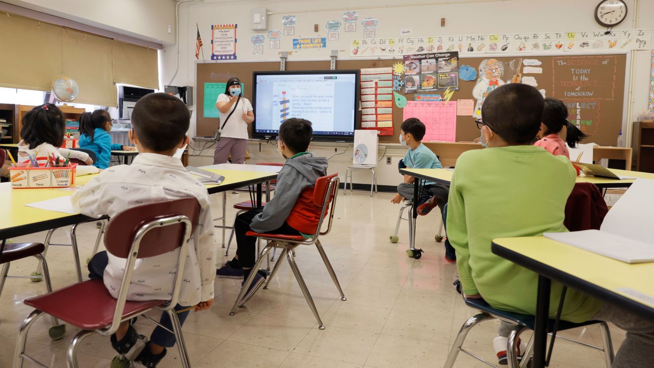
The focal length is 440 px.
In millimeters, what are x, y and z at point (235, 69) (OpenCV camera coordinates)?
(-1383, -1727, 6680)

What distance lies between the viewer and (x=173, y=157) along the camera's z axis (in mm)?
1302

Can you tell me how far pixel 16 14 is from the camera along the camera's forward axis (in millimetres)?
5035

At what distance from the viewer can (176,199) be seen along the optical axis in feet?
3.97

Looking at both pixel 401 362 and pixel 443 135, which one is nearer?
pixel 401 362

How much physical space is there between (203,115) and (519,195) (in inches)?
250

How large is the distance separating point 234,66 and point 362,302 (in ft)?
17.1

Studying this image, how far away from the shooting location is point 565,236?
3.47ft

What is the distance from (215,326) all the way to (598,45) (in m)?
5.46

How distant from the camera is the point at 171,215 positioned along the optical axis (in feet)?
3.71

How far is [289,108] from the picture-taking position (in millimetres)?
6340

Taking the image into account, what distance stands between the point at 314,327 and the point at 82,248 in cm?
202

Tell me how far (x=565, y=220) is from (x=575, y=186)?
0.11 meters

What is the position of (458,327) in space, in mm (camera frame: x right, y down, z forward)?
(603, 661, 2037)

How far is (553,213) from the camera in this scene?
3.79 feet

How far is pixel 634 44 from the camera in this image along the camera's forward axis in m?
5.16

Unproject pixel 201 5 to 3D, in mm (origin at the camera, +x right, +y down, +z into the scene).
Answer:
(-1939, -2763, 6852)

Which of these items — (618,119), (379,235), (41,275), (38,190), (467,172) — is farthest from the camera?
(618,119)

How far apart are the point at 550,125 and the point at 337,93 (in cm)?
389

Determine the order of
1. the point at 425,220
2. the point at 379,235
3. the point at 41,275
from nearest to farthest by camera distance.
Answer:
the point at 41,275, the point at 379,235, the point at 425,220

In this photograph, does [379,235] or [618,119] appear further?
[618,119]

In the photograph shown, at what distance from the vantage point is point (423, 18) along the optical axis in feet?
19.2
